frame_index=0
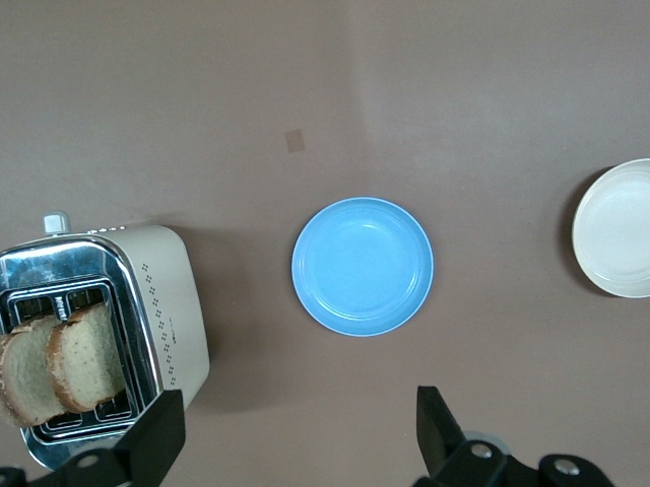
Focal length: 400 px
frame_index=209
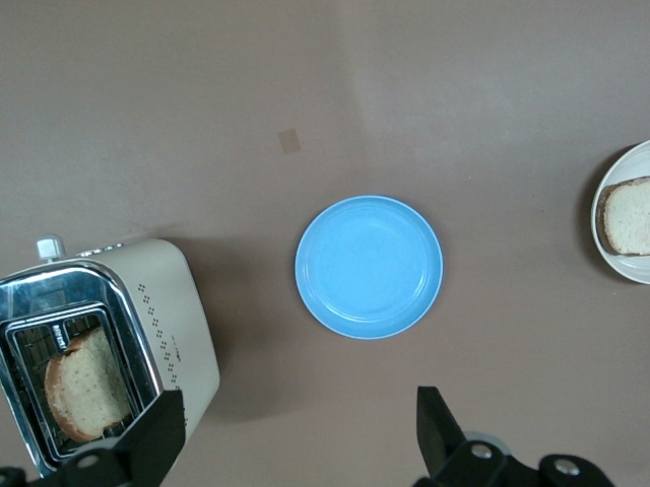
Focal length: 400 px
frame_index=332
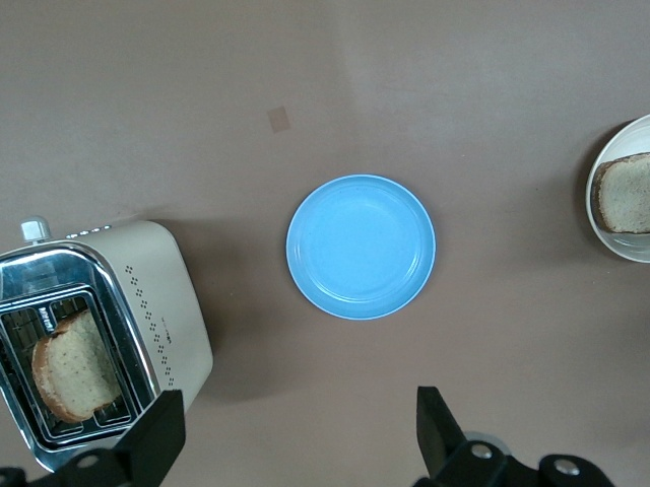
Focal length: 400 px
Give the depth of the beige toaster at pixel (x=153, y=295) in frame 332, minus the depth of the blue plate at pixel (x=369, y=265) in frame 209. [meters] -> -0.113 meters
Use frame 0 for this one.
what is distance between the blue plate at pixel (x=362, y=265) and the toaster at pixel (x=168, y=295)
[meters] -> 0.264 meters
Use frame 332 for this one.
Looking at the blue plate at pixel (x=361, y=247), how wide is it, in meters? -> 0.202 meters
